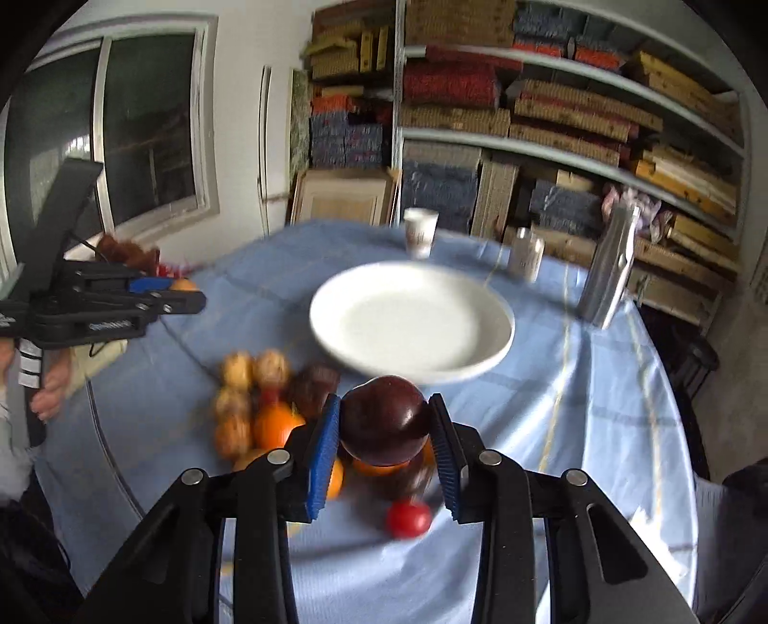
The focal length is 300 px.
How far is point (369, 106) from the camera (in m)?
1.491
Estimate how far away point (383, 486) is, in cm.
19.4
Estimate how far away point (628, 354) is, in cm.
34.5
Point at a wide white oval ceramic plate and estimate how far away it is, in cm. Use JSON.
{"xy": [413, 317], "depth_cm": 40.5}
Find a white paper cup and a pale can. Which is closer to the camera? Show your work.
White paper cup: pixel (420, 233), depth: about 59.1 cm
Pale can: pixel (526, 252), depth: about 50.0 cm
Comparison: 50.0 < 59.1
Closer: pale can
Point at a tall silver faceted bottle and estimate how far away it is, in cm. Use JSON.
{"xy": [610, 269], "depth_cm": 36.3}
